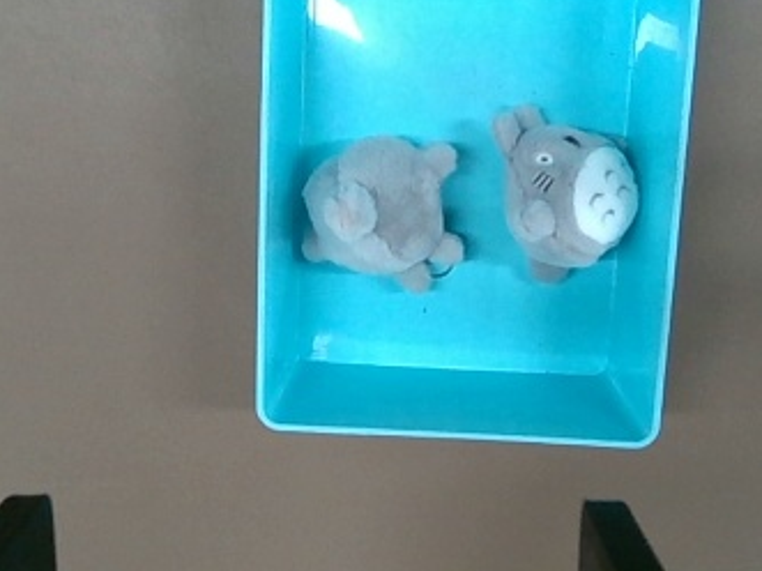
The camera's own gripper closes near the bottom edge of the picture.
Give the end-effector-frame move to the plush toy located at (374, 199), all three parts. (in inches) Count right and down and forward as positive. (+0.4, -1.5, +15.5)
